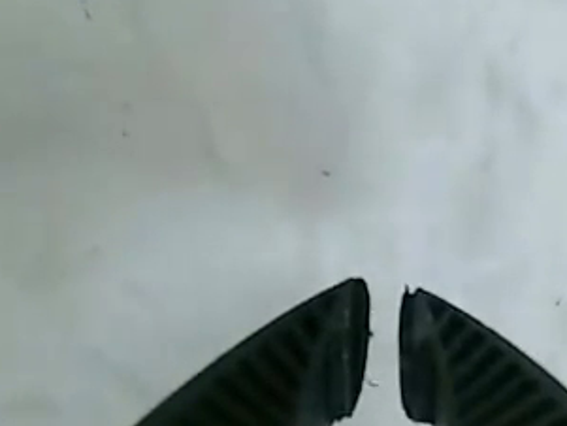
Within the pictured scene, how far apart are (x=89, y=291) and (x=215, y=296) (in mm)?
24

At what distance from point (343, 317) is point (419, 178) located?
1.16 inches

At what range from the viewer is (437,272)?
147mm

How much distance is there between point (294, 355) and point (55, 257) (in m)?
0.06

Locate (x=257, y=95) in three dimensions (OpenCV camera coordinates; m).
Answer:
(-0.004, -0.019, 0.141)

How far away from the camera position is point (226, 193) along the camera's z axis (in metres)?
0.15

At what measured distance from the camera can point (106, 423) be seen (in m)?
0.18

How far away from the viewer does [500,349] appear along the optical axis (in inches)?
4.56

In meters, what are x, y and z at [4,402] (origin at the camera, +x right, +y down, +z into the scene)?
(-0.054, 0.038, 0.181)

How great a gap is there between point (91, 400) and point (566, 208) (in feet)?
0.33

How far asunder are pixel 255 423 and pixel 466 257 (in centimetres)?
5.6

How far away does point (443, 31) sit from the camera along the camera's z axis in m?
0.13

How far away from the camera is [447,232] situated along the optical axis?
14.4 cm

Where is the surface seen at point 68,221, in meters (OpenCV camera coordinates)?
(-0.037, 0.002, 0.159)

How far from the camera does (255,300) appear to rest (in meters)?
0.16

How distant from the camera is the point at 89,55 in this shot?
145 millimetres

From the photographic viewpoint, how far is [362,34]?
13.3 centimetres
